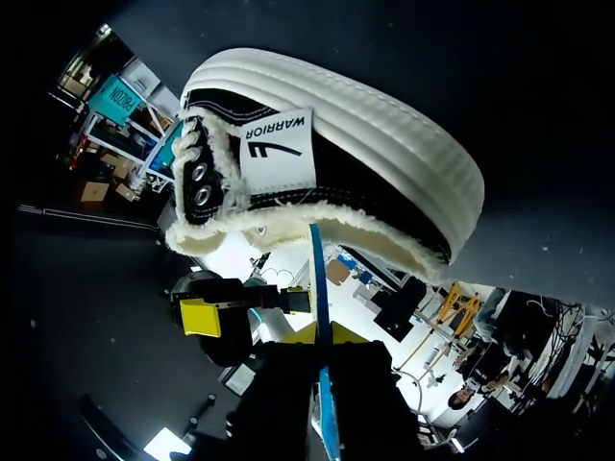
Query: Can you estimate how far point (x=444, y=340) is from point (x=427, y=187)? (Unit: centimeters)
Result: roughly 328.2cm
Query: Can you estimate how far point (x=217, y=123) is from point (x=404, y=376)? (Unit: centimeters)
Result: roughly 332.8cm
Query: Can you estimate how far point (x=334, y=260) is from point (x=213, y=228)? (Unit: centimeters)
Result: roughly 187.6cm
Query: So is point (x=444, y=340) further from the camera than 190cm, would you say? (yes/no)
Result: yes
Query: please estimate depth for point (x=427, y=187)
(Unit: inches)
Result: roughly 2.6in
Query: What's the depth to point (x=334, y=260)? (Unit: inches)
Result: roughly 76.4in
